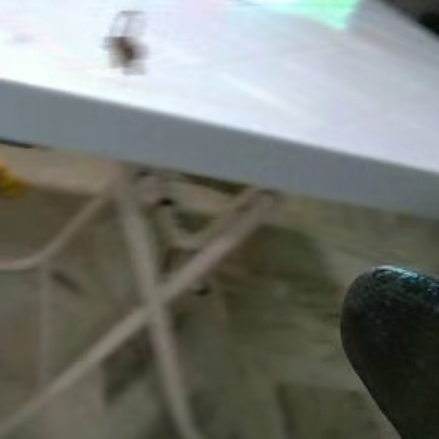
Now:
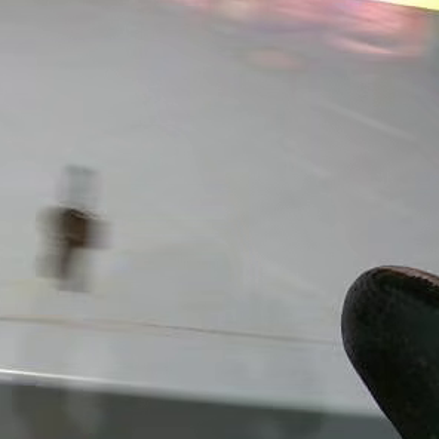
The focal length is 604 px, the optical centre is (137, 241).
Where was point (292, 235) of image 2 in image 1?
[258, 73]
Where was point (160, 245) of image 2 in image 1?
[183, 64]
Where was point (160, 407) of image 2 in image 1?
[198, 134]
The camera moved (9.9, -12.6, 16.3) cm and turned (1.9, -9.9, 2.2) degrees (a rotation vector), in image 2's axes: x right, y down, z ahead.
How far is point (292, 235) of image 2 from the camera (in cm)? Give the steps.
In image 1: (258, 73)
Lens distortion: small
Corrected for the turn = (258, 73) rotated by (-1.9, 9.9, -2.2) degrees = (363, 80)
Disparity in y = 80 − 235 = -155 px
Pixels from centre = 80 − 241 = -161 px
Depth = (focal length × move down − pixels from centre × move ahead) ÷ disparity = (604 × (-12.6) − (-161) × 16.3) ÷ (-155) = (-7610.4 − (-2624.3)) ÷ (-155) = -4986.1 ÷ (-155) = 32.2 cm
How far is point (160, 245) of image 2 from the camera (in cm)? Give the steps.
In image 1: (183, 64)
Lens distortion: small
Corrected for the turn = (183, 64) rotated by (-1.9, 9.9, -2.2) degrees = (283, 77)
Disparity in y = 77 − 245 = -168 px
Pixels from centre = 77 − 241 = -164 px
Depth = (focal length × move down − pixels from centre × move ahead) ÷ disparity = (604 × (-12.6) − (-164) × 16.3) ÷ (-168) = (-7610.4 − (-2673.2)) ÷ (-168) = -4937.2 ÷ (-168) = 29.4 cm
